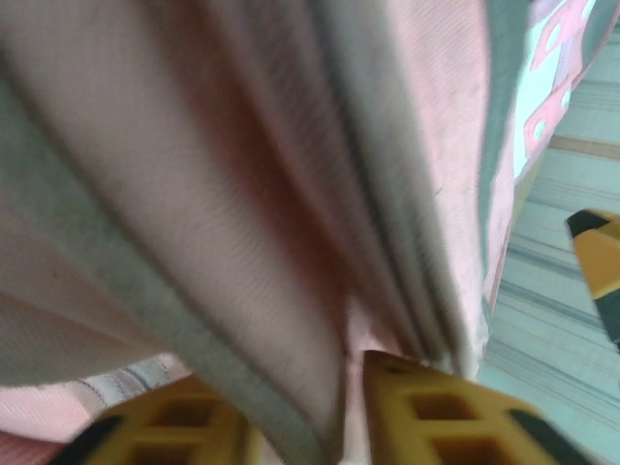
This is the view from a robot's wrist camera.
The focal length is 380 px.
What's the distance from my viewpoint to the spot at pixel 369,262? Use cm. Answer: Approx. 7.6 centimetres.
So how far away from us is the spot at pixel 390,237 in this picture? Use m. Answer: Approx. 0.071 metres.
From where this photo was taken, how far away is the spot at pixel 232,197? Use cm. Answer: Approx. 6.0 centimetres.
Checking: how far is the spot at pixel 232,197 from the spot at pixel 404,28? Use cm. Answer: Approx. 3.7 centimetres.
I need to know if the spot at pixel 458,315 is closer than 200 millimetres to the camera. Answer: Yes.
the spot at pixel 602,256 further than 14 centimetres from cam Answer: Yes.
